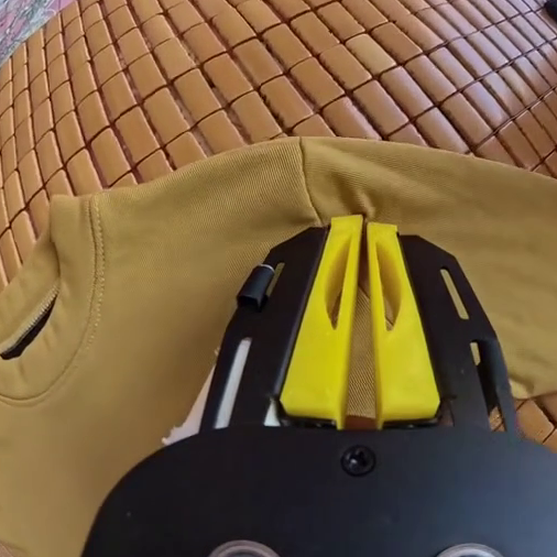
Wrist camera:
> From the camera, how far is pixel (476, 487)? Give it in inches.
1.6
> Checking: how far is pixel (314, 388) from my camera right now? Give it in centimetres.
7.0
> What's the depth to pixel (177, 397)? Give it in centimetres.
17.7
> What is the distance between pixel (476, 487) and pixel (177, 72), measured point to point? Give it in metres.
0.258
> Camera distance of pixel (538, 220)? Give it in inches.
6.2
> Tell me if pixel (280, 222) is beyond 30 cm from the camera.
Nope.
